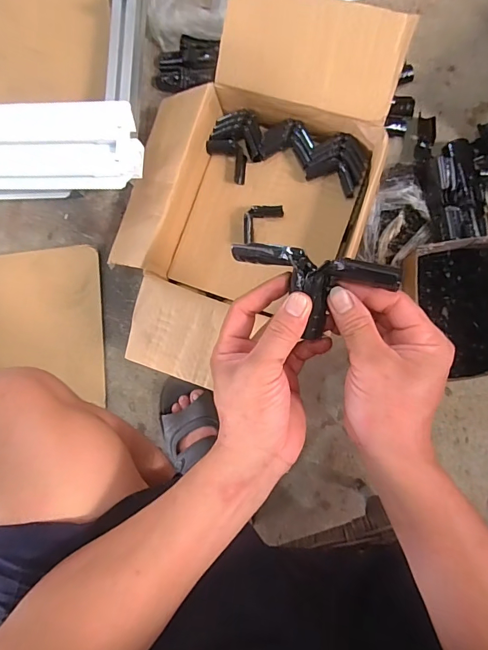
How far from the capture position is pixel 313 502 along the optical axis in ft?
2.265

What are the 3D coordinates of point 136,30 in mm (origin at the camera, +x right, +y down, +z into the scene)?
(-173, -474, 667)

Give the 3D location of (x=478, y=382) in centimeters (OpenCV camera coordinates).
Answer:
(37.9, 9.3, 66.2)

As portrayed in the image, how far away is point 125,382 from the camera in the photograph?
75.5 cm

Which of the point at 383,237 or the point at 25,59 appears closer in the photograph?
the point at 383,237

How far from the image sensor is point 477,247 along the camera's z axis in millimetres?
614

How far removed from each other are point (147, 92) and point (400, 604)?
2.921ft

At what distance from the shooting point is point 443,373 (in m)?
0.288

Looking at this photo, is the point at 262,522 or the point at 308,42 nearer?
the point at 308,42

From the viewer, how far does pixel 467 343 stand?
0.646 meters

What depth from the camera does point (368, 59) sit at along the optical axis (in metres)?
0.584

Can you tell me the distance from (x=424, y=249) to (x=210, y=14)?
0.535m

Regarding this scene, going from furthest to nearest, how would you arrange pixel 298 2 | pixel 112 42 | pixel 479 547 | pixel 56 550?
pixel 112 42 → pixel 298 2 → pixel 56 550 → pixel 479 547

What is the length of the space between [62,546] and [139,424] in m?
0.418

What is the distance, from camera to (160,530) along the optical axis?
300 mm

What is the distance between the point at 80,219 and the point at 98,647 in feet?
2.289

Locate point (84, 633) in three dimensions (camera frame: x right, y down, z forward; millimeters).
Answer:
(-106, 205, 279)

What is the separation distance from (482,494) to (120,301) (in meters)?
0.688

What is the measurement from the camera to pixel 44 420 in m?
0.340

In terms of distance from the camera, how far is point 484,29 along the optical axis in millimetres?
733

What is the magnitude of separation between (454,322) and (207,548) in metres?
0.531

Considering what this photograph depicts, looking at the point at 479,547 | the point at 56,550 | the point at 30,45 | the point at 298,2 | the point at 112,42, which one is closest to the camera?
the point at 479,547
